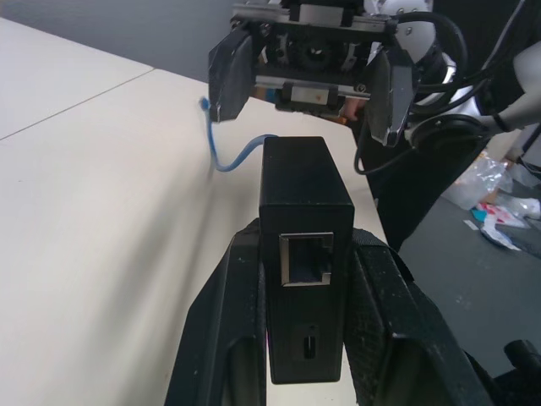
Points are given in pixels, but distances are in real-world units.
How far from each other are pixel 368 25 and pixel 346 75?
2.4 cm

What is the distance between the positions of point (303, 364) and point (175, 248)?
18.7cm

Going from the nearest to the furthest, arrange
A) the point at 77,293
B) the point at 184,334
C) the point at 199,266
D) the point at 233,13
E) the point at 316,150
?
the point at 184,334
the point at 316,150
the point at 233,13
the point at 77,293
the point at 199,266

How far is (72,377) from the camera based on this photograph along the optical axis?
163 mm

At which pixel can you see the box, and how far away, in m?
[304,211], 0.072 m

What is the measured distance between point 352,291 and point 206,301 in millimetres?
33

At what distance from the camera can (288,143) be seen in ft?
0.386

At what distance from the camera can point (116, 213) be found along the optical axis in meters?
0.265

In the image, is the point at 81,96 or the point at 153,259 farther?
the point at 81,96

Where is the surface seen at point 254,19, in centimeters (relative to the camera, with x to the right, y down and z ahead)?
(-0.7, -8.2, 14.8)

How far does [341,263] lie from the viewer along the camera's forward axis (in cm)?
7.5

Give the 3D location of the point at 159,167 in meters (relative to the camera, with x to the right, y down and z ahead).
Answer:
(-0.112, -0.038, 0.335)

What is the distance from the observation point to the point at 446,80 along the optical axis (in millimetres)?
288

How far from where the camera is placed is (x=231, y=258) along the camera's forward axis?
2.94 inches

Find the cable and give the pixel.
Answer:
[232, 161]

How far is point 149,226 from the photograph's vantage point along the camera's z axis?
0.868 feet

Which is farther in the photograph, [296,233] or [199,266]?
[199,266]

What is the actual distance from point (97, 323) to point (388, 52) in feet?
0.676

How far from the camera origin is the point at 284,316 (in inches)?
3.15
